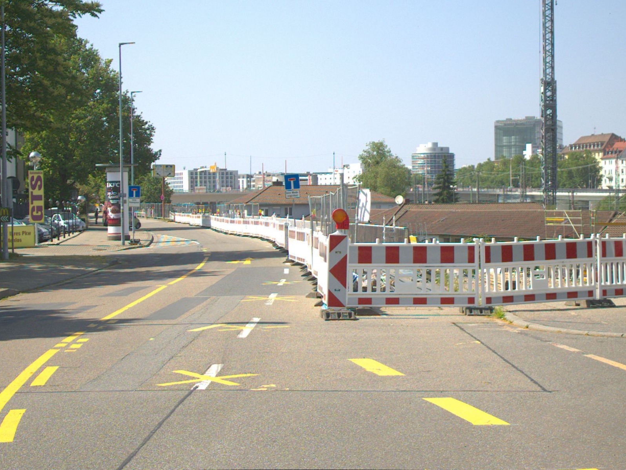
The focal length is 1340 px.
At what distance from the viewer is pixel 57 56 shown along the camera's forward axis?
46.8 metres

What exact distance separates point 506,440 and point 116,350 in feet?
23.2

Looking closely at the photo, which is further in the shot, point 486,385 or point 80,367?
point 80,367

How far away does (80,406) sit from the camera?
10459mm

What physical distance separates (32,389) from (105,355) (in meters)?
2.76

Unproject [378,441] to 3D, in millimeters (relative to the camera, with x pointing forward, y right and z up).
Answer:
(8730, 427, -1337)

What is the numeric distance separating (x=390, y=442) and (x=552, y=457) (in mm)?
1077

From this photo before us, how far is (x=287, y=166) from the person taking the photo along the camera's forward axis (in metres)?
52.8

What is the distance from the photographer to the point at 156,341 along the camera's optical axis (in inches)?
615

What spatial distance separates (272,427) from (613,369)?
4.66 m

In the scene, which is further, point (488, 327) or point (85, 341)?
point (488, 327)

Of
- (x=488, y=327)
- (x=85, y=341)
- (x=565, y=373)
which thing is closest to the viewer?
(x=565, y=373)

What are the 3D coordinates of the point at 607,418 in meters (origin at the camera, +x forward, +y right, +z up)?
(9.59, 2.10, -1.30)

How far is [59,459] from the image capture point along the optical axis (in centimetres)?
821

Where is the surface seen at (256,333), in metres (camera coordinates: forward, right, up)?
(16.68, -0.70, -1.21)

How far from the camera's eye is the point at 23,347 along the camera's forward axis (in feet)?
50.9

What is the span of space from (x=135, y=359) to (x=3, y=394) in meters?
2.72

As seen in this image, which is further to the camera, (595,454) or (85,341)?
(85,341)

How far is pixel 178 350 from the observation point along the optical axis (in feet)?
48.6

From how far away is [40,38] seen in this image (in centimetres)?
4656

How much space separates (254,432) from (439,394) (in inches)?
100

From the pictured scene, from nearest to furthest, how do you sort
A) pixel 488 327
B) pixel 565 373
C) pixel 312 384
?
pixel 312 384 → pixel 565 373 → pixel 488 327

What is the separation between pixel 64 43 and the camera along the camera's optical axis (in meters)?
47.6
